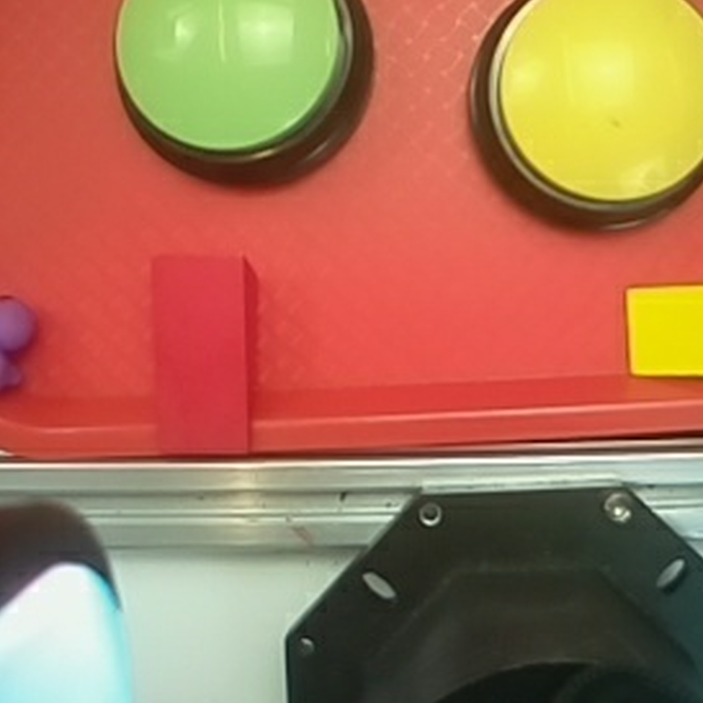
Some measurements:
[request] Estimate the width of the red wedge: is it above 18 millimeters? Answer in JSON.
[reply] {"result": true}
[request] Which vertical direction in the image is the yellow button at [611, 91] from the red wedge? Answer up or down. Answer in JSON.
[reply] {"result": "up"}
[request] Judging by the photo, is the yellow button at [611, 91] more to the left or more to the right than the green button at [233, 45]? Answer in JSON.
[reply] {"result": "right"}
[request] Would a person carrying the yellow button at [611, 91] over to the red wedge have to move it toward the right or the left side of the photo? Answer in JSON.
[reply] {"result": "left"}
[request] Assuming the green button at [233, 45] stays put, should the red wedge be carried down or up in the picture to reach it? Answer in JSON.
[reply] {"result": "up"}
